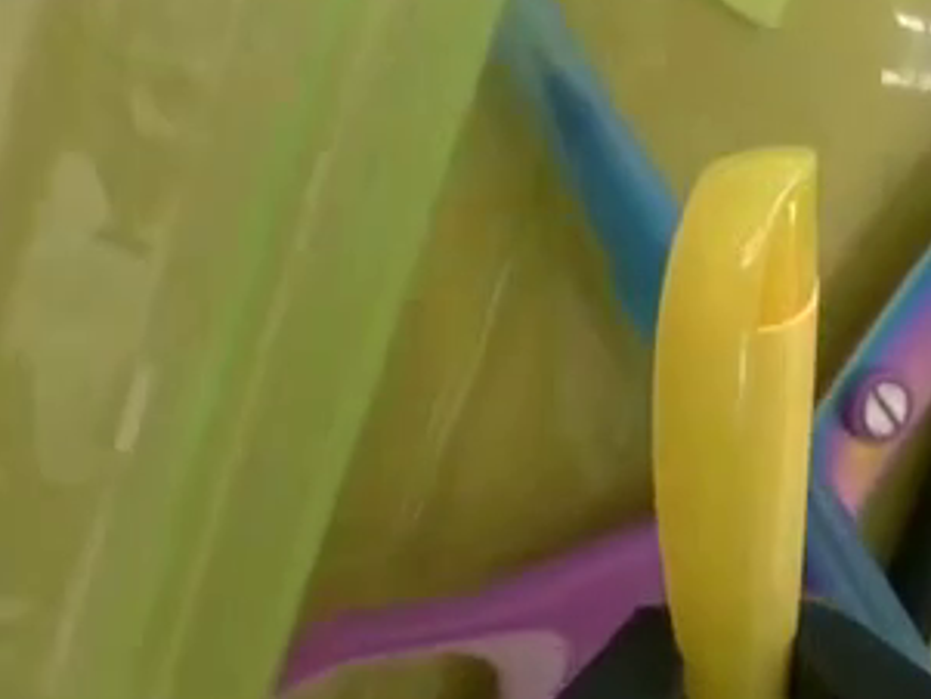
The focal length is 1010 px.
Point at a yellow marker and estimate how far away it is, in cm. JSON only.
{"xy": [740, 295], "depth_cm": 8.4}
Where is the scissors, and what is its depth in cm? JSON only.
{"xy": [533, 626], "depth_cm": 12.7}
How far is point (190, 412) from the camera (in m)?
0.112
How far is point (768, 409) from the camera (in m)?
0.085
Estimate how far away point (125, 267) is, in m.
0.106
